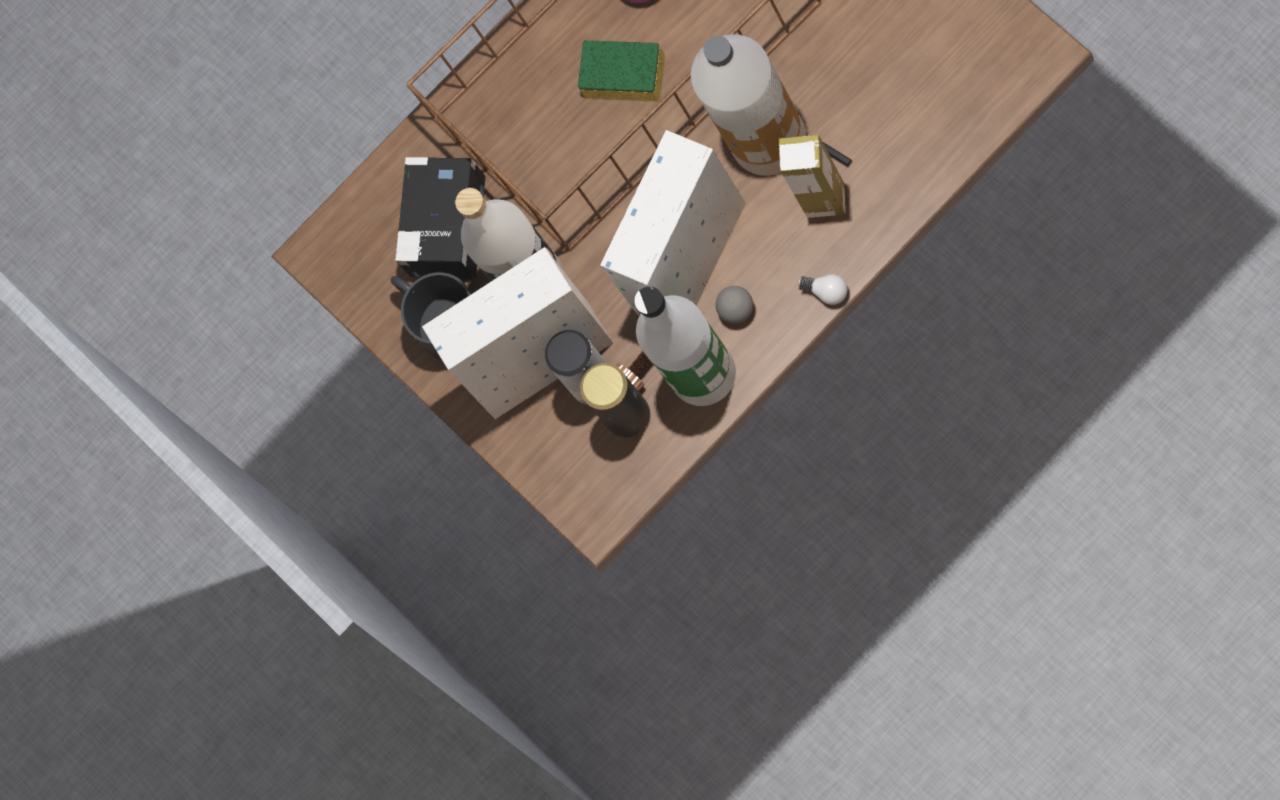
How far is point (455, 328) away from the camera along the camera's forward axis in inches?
187.56

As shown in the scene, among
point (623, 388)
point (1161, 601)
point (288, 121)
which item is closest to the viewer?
point (623, 388)

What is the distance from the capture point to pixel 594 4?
5.06 meters

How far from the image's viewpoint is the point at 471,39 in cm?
599.8

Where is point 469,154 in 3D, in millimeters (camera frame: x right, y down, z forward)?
(-197, -284, 5043)

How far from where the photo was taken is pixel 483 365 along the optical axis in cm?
479.9

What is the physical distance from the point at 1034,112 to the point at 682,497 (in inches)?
40.76

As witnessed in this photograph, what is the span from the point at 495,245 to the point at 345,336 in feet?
3.84

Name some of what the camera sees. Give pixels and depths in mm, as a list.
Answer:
- bottle (683, 347): 4722 mm
- sponge (621, 70): 4995 mm

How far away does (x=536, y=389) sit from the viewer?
4948 mm

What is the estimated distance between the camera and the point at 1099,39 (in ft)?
19.07

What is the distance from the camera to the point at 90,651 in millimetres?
5884

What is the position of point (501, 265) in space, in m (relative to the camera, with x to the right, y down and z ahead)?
(-0.153, -0.148, 4.811)

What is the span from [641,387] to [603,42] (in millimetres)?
409

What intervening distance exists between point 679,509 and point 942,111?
991 millimetres

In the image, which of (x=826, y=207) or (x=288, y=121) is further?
(x=288, y=121)

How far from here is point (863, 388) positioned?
5755 millimetres

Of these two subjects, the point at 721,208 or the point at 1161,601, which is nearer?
the point at 721,208
